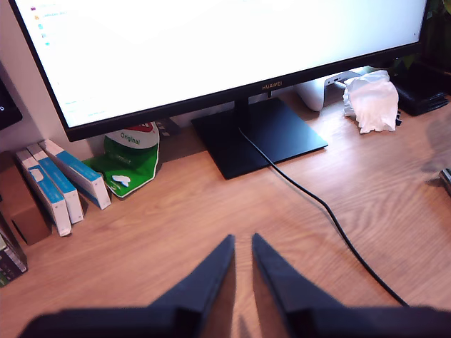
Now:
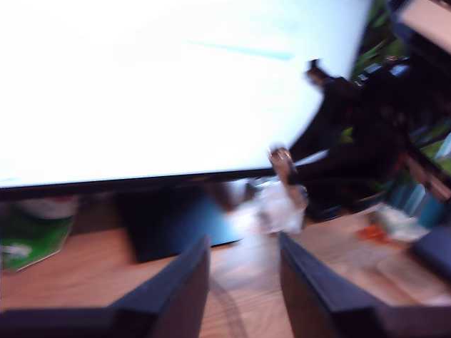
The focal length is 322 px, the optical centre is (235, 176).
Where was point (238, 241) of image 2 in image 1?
[325, 147]
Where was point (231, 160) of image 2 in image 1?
[305, 56]
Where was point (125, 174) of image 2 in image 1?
[196, 91]
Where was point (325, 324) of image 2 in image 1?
on the gripper
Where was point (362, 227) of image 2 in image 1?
out of view
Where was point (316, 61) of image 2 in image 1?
out of view
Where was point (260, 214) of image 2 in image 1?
[346, 117]
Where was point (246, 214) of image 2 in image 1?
[330, 119]
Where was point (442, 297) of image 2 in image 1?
out of view
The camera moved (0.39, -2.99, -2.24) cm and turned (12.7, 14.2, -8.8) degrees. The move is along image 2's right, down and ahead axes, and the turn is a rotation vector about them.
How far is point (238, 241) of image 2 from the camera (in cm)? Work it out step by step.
Same point in image 1: (325, 147)
Lens distortion: small
Without the rotation = (325, 147) rotated by (-12.7, -14.2, 8.8) degrees = (241, 226)
Disparity in y = 226 - 241 = -15 px
Pixels from centre = 226 - 176 = 50 px
Depth = (focal length * move down - pixels from centre * move ahead) / disparity = (322 * (-2.99) - 50 * (-2.24)) / (-15) = (-962.78 - (-112)) / (-15) = -850.78 / (-15) = 56.7 cm
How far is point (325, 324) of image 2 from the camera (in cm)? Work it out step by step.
Same point in image 1: it moves with the camera, so can't triangulate
Estimated depth ≈ 8.0 cm
